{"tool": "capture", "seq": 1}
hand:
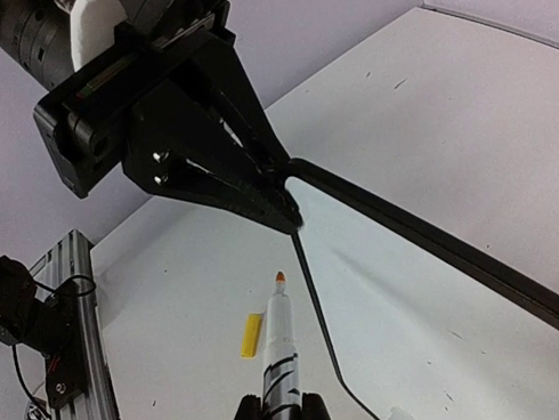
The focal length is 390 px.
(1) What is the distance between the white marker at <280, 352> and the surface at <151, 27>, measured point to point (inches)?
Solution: The distance is about 4.0 inches.
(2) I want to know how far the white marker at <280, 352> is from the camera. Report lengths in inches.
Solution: It's about 4.1 inches away.
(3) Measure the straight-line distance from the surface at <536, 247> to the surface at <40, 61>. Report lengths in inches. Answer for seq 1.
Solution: Estimated: 14.5 inches.
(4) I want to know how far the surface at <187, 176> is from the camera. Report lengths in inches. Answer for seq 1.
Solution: Its depth is about 6.8 inches.
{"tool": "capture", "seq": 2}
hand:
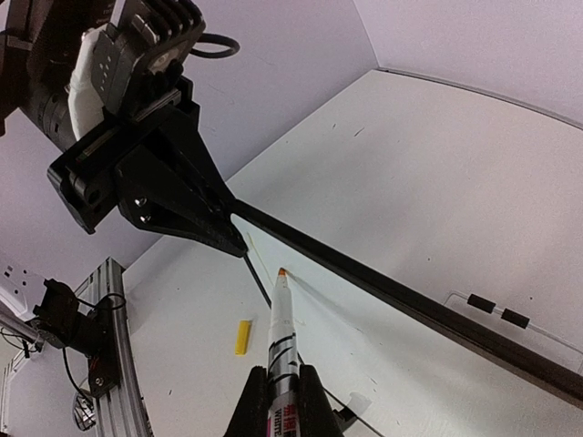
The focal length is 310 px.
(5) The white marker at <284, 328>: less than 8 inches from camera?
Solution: Yes
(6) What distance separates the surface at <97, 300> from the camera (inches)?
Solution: It's about 21.1 inches away.
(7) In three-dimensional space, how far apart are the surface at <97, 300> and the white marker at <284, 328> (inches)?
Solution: Looks like 23.1 inches.
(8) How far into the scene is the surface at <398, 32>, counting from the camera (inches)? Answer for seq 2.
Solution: About 21.1 inches from the camera.
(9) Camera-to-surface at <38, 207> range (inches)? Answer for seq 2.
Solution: Looks like 18.7 inches.
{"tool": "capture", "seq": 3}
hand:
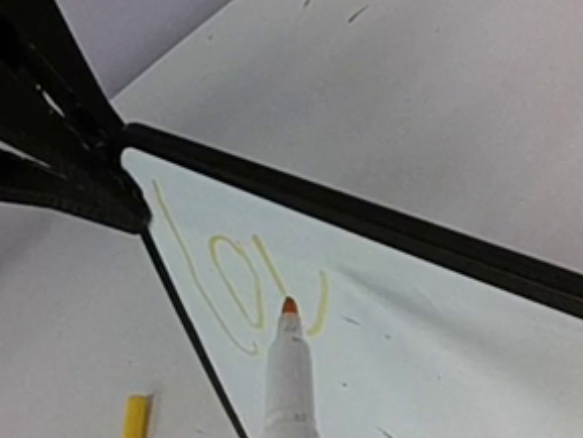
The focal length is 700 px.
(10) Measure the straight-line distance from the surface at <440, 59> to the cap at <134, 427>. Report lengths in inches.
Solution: Best guess: 12.9 inches.
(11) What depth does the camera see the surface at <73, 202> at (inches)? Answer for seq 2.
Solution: Maybe 5.5 inches.
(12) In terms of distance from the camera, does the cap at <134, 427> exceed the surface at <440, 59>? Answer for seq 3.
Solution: No
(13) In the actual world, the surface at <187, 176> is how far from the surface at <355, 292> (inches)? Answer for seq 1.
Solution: About 3.5 inches, straight-line.
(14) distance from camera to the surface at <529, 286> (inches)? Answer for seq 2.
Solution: Depth: 9.2 inches.
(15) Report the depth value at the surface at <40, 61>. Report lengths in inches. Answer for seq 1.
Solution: 5.9 inches, roughly.
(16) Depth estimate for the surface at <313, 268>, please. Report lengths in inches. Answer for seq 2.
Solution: Maybe 4.5 inches.
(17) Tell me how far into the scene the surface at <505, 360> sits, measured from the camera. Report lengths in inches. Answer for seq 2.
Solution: 2.4 inches.
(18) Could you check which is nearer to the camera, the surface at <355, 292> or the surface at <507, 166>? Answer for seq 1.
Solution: I'd say the surface at <355, 292>.
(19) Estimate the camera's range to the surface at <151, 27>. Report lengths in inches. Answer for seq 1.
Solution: Close to 4.1 inches.
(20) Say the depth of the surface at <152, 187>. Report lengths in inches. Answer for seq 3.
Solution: The surface at <152, 187> sits about 7.7 inches away.
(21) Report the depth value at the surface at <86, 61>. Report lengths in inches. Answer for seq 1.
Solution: Roughly 5.2 inches.
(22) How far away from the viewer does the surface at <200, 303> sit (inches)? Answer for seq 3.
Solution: About 8.8 inches.
